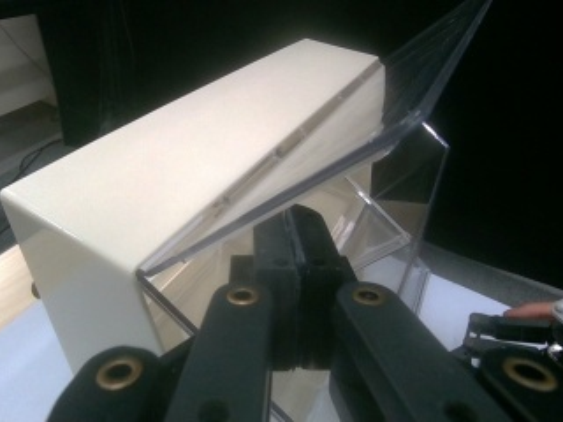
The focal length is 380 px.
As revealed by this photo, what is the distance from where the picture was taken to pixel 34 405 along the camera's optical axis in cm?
29.3

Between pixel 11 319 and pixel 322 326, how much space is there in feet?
1.342

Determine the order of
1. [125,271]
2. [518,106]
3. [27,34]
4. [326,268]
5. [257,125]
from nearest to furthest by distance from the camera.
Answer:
[326,268], [125,271], [257,125], [518,106], [27,34]

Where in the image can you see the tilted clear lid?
(365, 132)

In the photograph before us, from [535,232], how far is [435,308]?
923mm

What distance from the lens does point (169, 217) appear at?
0.422ft

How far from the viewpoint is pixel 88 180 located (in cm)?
13.6

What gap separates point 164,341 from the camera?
0.109 metres

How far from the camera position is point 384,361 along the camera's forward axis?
0.058 meters

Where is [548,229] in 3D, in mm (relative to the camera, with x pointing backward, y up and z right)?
(-1154, -53, 755)

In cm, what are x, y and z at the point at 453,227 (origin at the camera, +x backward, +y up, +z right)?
(-127.4, -5.4, 54.5)

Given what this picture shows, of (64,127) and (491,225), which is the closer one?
(491,225)

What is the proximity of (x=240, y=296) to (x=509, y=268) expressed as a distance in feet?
4.706

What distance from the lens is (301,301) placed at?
80 millimetres

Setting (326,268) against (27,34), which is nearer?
(326,268)

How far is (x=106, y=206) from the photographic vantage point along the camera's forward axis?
0.128 metres

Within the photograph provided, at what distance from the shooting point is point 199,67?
3.979ft

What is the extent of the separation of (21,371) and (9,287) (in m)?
0.121
